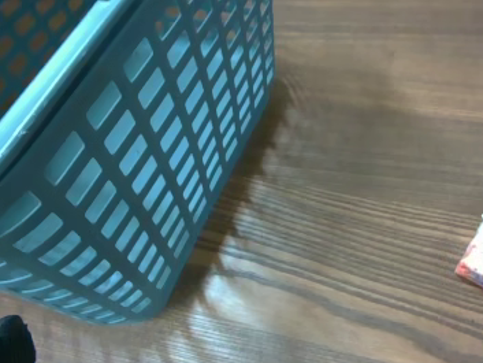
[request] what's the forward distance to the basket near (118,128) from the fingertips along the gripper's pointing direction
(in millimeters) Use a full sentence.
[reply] For the fingertips to be even with the basket near (118,128), the arm must advance 171mm.
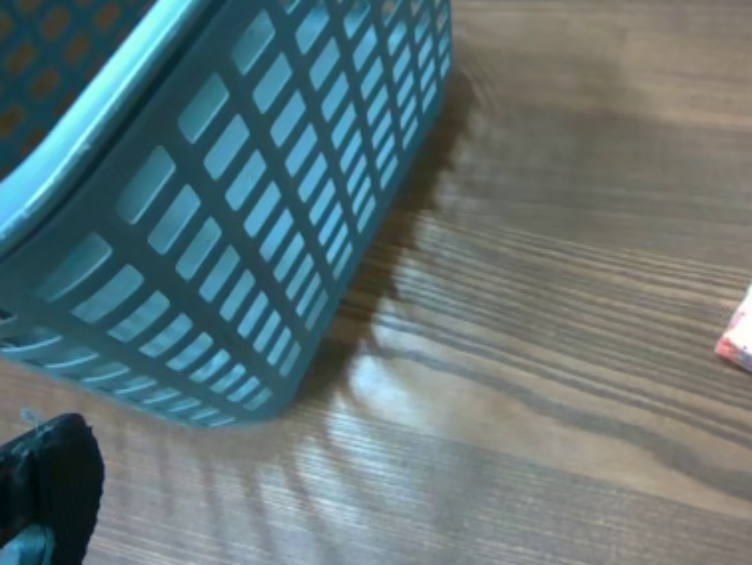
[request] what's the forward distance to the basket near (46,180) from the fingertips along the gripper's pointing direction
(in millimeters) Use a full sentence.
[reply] For the fingertips to be even with the basket near (46,180), the arm must advance 83mm.
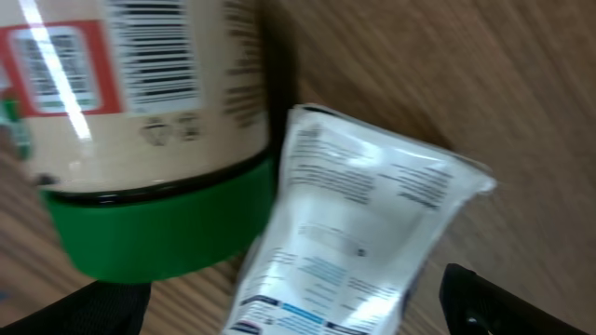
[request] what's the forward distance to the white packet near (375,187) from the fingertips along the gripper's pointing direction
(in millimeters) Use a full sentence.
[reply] For the fingertips to be even with the white packet near (375,187), the arm must advance 28mm.
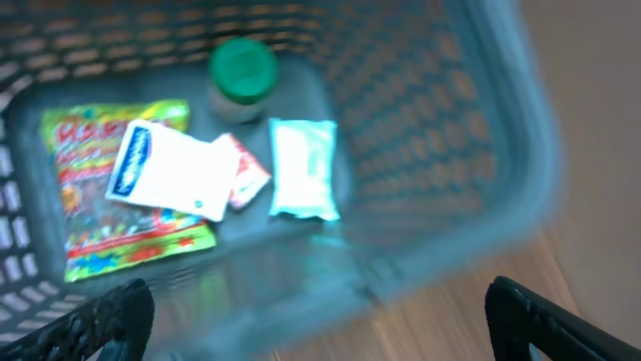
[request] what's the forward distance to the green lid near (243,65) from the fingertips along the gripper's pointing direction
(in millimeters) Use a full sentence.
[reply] For the fingertips to be even with the green lid near (243,65), the arm must advance 280mm.
